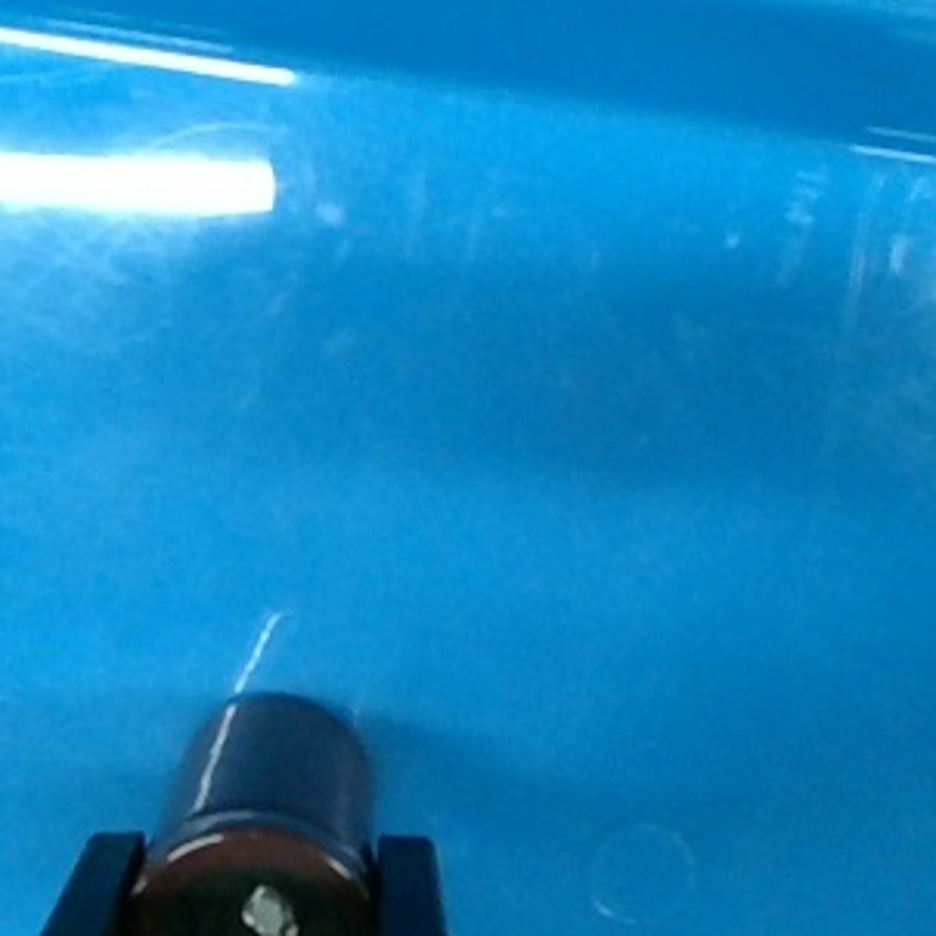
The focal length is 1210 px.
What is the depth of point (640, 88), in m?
0.155
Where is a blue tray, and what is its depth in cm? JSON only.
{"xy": [1, 258], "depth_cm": 16.9}
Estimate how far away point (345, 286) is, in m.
0.167
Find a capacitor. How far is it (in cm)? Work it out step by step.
Pixel: (249, 931)
Edge pixels: (137, 878), (370, 878)
Apparent size = 370 - 137 = 233 px
Physical size ~ 2.7 cm
Distance from the camera = focal length * physical size / apparent size = 1210 * 2.7 / 233 = 14.0 cm
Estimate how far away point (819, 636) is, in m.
0.173
